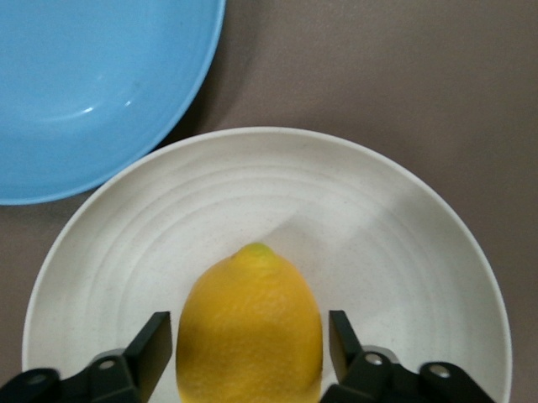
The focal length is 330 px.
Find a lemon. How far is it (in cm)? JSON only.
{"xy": [249, 336], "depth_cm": 12.2}
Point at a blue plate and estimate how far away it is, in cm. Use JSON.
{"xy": [102, 75], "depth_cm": 15.5}
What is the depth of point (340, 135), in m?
0.16
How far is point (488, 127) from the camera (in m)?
0.17
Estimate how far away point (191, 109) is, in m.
0.16
